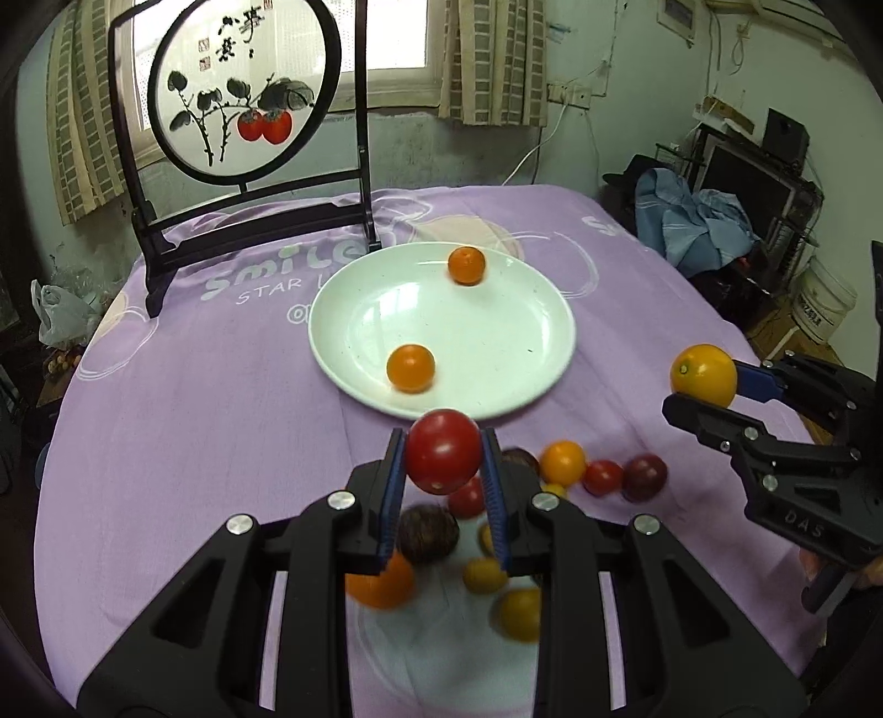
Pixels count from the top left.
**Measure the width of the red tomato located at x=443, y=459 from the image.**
About 2.5 centimeters

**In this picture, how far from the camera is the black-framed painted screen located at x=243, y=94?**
About 26.7 centimeters

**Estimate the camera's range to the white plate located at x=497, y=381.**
About 29.4 centimeters

